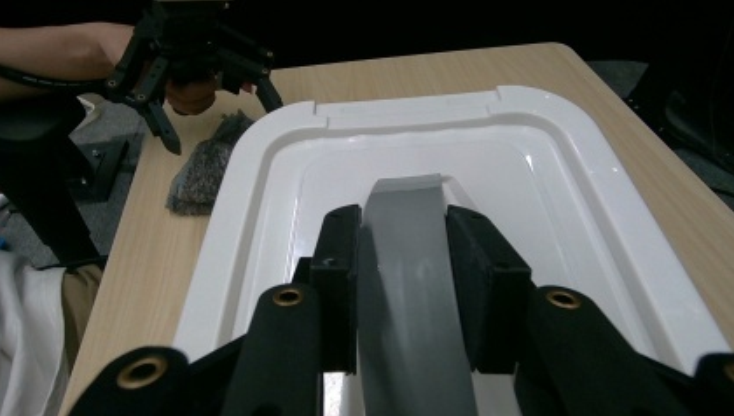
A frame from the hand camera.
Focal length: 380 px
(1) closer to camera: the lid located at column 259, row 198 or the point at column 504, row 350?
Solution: point at column 504, row 350
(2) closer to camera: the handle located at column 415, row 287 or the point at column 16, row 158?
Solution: handle located at column 415, row 287
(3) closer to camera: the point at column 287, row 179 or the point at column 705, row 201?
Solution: point at column 287, row 179
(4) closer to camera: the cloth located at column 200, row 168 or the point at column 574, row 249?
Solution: point at column 574, row 249
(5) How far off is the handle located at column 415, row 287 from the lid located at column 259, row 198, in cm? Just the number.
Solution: 10.0
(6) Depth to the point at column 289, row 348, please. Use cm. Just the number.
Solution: 5.6
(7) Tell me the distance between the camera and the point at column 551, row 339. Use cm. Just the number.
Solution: 6.1
